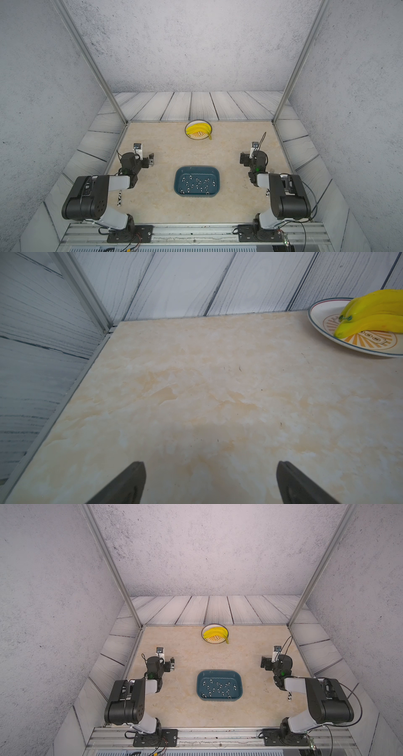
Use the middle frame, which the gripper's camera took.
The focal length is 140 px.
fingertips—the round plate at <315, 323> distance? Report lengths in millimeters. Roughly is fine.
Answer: 346
